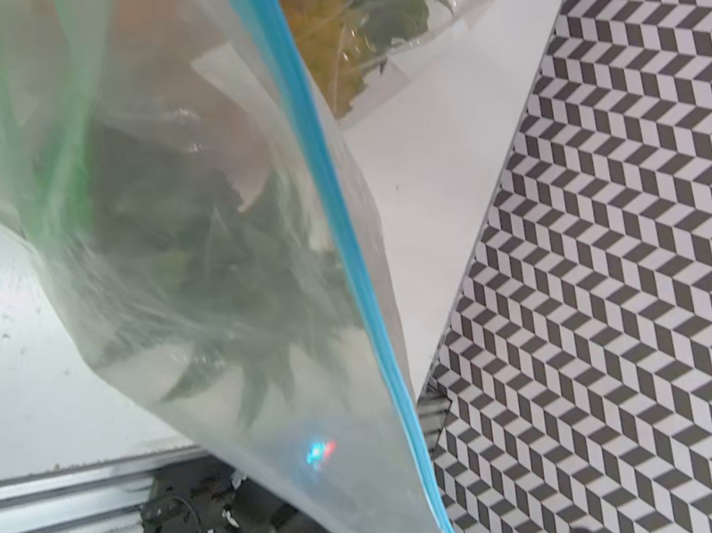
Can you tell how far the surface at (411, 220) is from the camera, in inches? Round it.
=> 22 in.
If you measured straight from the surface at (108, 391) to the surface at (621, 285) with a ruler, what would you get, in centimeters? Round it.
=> 53 cm.
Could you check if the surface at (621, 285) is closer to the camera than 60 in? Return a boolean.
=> True
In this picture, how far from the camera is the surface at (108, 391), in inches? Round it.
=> 16 in.
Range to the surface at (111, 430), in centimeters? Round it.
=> 42 cm.
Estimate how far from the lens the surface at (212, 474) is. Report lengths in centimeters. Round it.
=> 48 cm.
